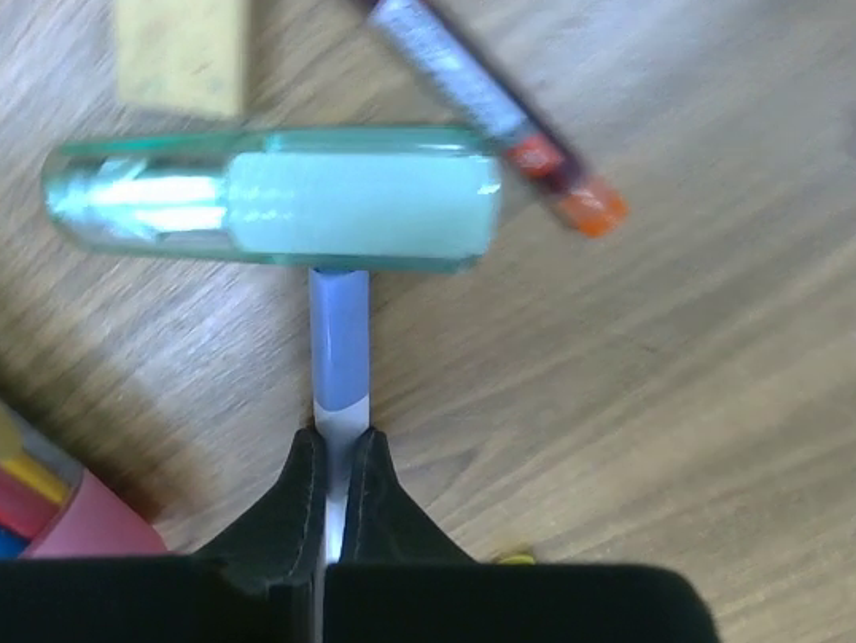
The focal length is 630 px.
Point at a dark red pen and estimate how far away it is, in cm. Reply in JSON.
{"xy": [471, 97], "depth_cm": 10.9}
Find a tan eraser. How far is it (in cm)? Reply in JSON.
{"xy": [185, 43], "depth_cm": 10.2}
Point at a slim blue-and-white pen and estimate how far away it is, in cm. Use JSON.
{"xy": [339, 336], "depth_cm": 12.4}
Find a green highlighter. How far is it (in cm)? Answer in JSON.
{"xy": [280, 194], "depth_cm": 11.2}
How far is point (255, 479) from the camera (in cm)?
16.1
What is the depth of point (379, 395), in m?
0.15
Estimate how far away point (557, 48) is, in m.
0.11
